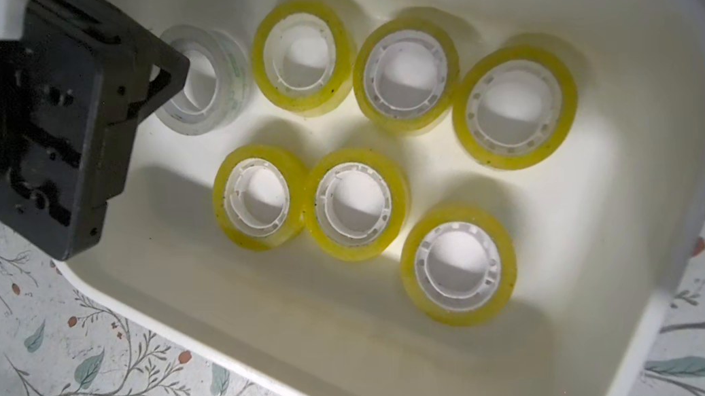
Measure the width of the yellow-tinted tape roll near (460, 297) from the image. I need it in millimetres.

That'd be about 48 millimeters.

